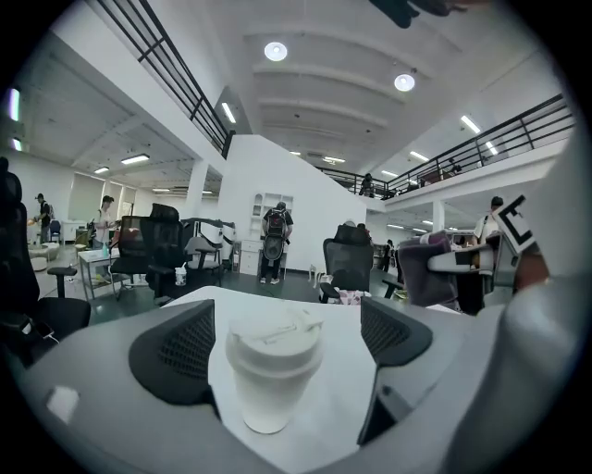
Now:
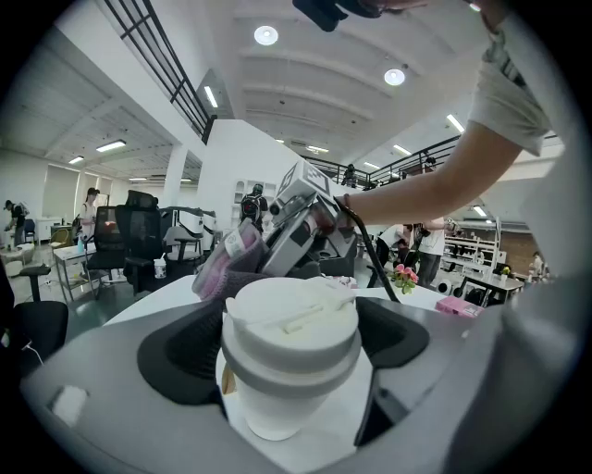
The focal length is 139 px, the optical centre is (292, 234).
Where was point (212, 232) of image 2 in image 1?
[231, 243]
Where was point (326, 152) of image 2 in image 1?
[342, 162]
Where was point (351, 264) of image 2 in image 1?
[366, 276]
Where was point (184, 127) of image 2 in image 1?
[204, 142]
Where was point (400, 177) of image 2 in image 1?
[418, 184]
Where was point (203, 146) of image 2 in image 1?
[223, 161]
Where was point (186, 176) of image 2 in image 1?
[207, 188]
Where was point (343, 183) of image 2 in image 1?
[361, 193]
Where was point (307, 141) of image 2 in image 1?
[323, 152]
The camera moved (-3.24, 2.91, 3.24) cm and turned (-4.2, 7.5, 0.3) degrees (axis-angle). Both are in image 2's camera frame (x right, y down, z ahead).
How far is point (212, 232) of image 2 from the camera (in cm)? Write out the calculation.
Match in image 1: (231, 243)
Lens distortion: too large to triangulate
Estimated depth: about 271.1 cm
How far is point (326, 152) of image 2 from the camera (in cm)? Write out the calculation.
Match in image 1: (342, 162)
Lens distortion: too large to triangulate
Estimated depth: about 752.3 cm
